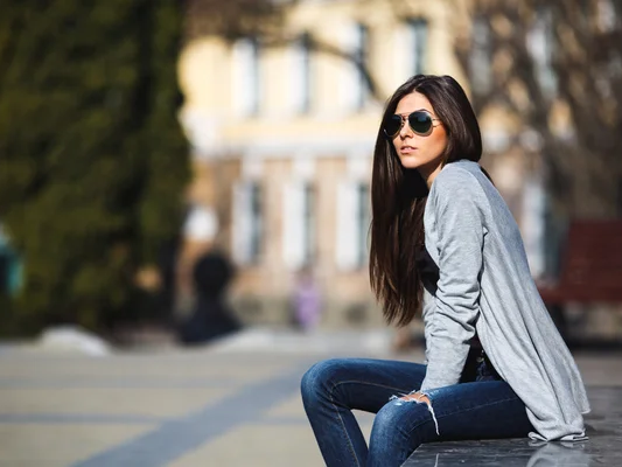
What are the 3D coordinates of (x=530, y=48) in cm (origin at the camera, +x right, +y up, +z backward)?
(314, 265, -2253)

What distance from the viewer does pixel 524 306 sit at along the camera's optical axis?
16.7 feet

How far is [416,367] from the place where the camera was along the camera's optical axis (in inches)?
222

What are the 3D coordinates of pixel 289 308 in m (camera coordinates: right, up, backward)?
(-0.51, -1.82, -38.03)

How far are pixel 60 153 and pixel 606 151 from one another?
7410 millimetres

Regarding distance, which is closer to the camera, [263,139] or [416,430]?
[416,430]

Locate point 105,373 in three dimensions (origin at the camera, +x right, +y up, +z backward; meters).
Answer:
(-2.10, -1.42, -16.03)

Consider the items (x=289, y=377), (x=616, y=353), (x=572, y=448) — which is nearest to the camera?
(x=572, y=448)

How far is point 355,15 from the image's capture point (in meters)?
39.5

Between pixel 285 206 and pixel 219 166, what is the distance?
225 cm

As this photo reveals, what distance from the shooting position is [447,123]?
5.43m

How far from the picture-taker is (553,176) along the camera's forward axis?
23.4 m

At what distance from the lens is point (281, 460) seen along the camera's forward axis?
8749mm

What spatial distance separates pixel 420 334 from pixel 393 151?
15.8 m

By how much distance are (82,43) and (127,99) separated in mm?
971

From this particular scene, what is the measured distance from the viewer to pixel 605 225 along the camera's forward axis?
17683 mm

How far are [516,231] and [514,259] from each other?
15 cm

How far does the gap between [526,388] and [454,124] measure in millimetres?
961

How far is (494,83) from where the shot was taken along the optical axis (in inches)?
931

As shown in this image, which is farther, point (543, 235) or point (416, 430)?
point (543, 235)

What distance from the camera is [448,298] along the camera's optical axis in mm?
5117

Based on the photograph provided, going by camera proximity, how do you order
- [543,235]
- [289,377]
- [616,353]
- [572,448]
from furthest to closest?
[543,235] → [616,353] → [289,377] → [572,448]

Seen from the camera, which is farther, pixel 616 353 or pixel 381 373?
pixel 616 353
